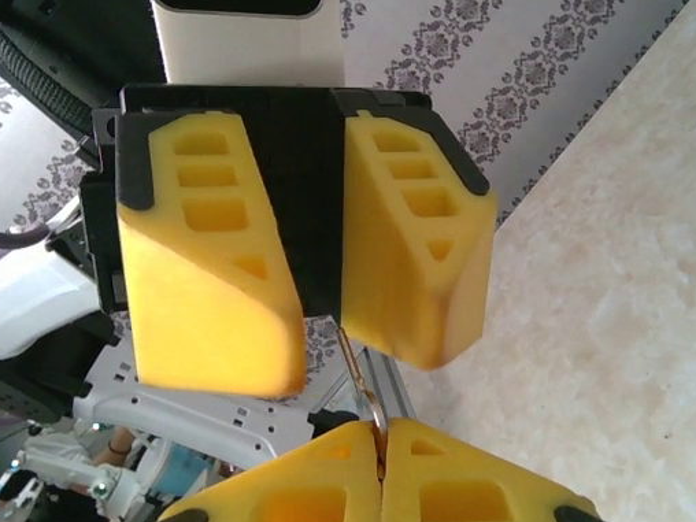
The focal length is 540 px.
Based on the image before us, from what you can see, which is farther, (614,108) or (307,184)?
(614,108)

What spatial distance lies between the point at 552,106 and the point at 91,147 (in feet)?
2.194

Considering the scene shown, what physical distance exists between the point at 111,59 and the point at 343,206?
4.59 inches

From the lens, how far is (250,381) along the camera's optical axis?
86mm

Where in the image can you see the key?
[362, 385]

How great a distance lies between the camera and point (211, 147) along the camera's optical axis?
0.377ft

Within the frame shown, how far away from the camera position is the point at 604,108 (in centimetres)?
66.1

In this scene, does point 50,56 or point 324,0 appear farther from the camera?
point 50,56

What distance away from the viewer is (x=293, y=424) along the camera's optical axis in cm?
49.1

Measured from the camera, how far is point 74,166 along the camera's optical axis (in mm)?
685

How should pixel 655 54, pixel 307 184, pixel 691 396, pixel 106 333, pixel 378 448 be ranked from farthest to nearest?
pixel 655 54
pixel 106 333
pixel 691 396
pixel 307 184
pixel 378 448

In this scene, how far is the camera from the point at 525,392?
514mm

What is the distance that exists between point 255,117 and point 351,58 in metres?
0.592

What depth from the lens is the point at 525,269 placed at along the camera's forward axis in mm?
619

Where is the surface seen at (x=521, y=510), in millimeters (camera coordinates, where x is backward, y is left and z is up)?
(-63, -20, -29)

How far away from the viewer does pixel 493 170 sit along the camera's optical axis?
30.23 inches

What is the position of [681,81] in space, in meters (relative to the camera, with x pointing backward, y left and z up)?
(-0.569, -0.368, 0.198)

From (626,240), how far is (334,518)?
51.9cm
